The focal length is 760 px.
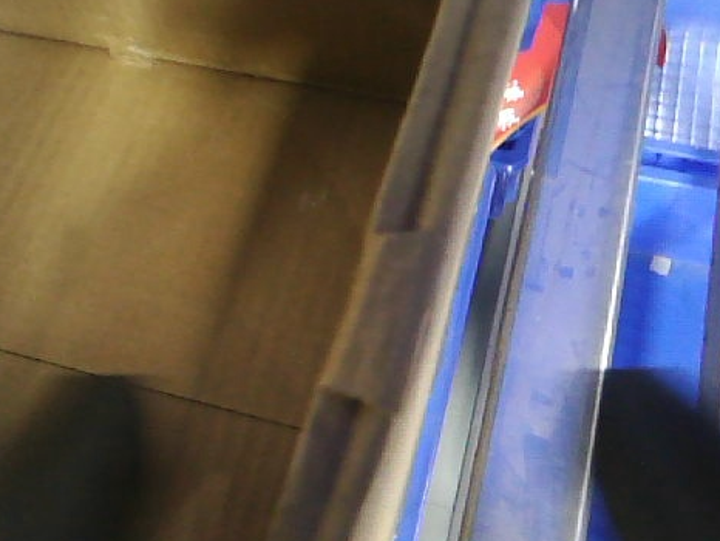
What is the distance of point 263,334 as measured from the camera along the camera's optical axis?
11.23 inches

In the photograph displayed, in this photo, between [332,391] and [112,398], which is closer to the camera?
[332,391]

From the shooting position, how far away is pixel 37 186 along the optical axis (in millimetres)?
321

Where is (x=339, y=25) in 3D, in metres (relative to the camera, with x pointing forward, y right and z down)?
(0.284, -0.008, -0.093)

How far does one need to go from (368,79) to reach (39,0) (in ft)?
0.474

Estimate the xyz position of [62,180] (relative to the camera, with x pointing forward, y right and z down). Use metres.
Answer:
(0.321, -0.125, -0.038)

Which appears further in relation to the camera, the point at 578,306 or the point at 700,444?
the point at 578,306

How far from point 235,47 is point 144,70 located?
0.049 m

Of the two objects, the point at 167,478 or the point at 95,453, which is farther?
the point at 167,478

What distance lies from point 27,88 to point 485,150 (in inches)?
12.30

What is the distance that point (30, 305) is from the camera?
0.299 meters

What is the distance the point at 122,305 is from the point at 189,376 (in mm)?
43

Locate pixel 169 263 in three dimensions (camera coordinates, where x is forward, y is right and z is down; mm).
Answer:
(302, -75, -3)

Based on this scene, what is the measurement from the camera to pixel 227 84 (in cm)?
33.2

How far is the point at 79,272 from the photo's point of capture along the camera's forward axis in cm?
30.3

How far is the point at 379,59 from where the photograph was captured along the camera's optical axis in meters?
0.297

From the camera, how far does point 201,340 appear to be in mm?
285

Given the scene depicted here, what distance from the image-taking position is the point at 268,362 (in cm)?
27.8

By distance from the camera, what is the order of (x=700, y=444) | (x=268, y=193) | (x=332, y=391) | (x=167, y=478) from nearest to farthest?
(x=332, y=391)
(x=700, y=444)
(x=167, y=478)
(x=268, y=193)

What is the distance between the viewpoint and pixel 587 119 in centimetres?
29.4

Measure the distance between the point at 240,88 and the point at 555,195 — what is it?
5.64 inches

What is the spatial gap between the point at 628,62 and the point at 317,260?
146 mm

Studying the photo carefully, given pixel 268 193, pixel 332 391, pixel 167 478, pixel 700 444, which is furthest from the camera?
pixel 268 193
